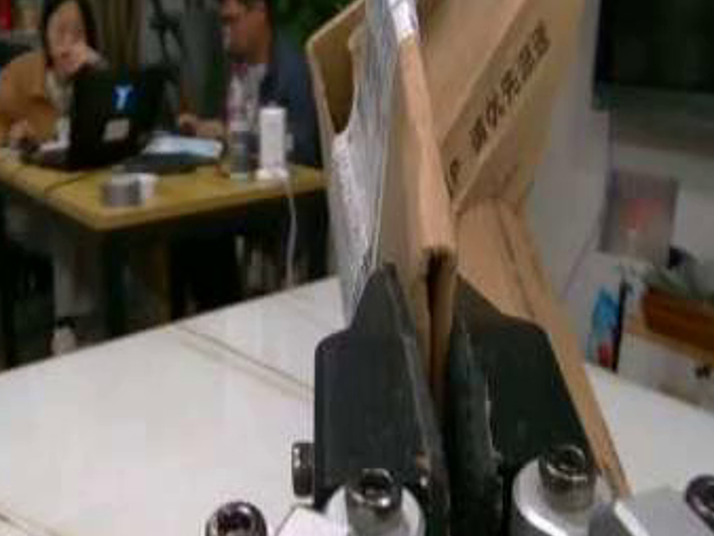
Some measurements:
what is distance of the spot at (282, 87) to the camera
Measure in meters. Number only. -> 2.59
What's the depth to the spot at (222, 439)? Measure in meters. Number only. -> 0.75
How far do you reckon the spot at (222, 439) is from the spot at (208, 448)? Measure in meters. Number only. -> 0.02
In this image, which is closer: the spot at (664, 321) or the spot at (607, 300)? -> spot at (664, 321)
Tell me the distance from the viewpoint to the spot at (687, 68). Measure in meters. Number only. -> 2.21
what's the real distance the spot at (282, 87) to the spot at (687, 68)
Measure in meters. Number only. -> 1.39
